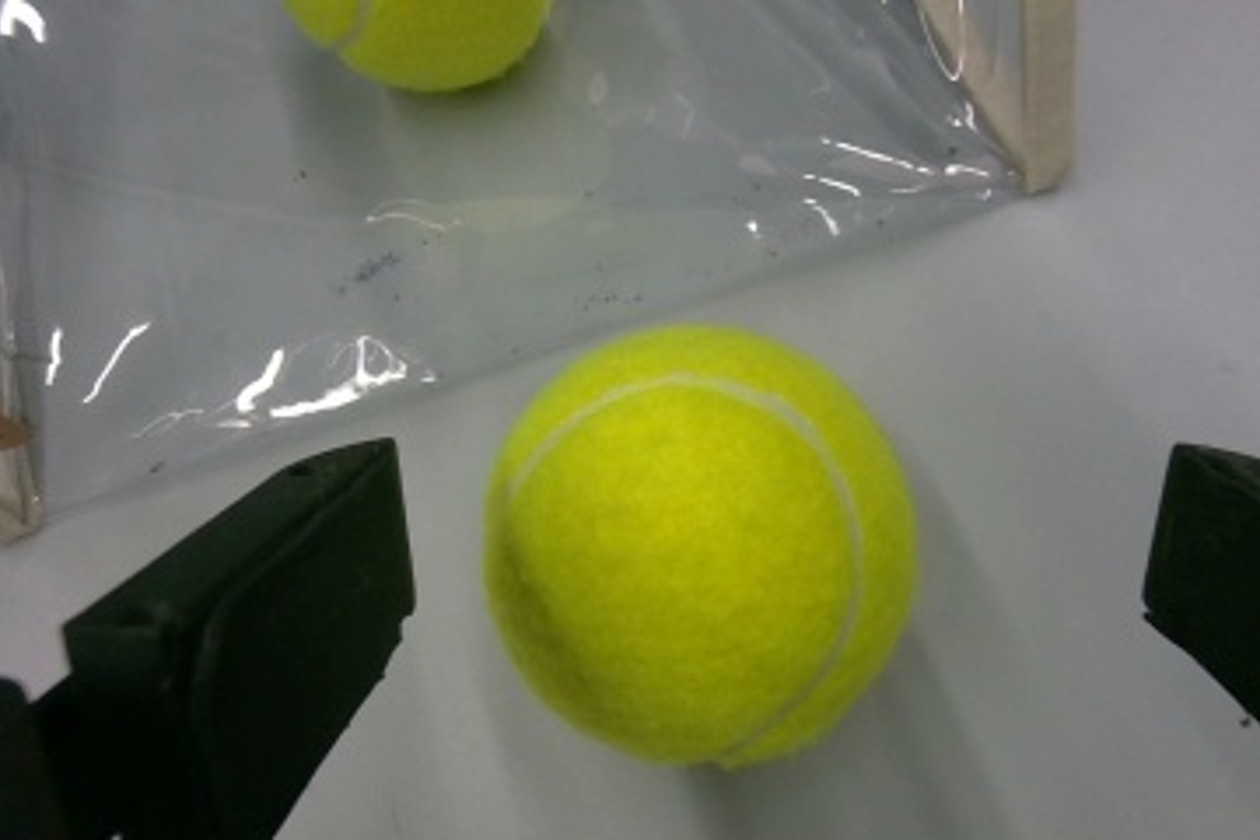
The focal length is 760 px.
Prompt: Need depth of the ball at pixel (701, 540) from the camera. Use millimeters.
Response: Approximately 89mm

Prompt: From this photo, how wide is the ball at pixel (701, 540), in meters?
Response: Approximately 0.059m

